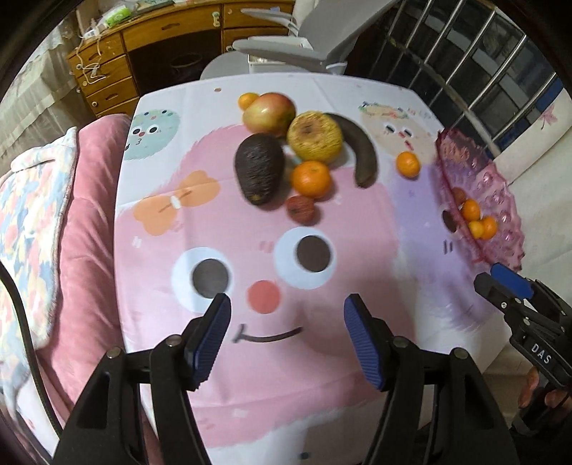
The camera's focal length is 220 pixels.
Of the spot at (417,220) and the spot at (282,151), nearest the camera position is the spot at (282,151).
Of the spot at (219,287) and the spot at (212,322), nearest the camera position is the spot at (212,322).
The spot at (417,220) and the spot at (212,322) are 29.7 centimetres apart.
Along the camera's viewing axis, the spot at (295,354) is 20.2 centimetres out.
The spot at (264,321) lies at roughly 20.9 centimetres from the camera.
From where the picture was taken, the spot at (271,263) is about 22.9 centimetres away.
